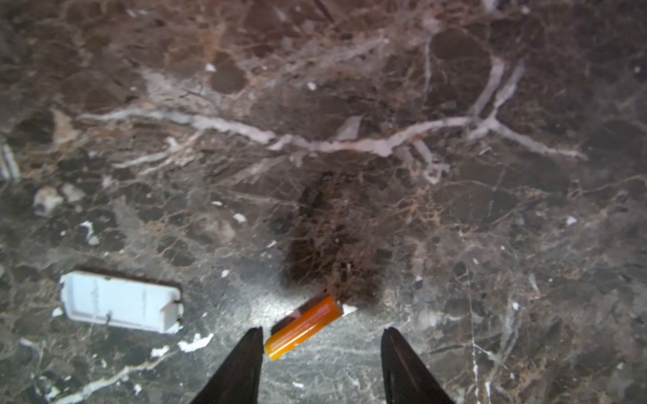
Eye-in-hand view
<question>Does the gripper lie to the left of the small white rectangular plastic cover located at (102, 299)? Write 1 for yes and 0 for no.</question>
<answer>0</answer>
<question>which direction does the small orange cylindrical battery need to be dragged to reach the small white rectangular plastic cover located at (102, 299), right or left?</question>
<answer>Left.</answer>
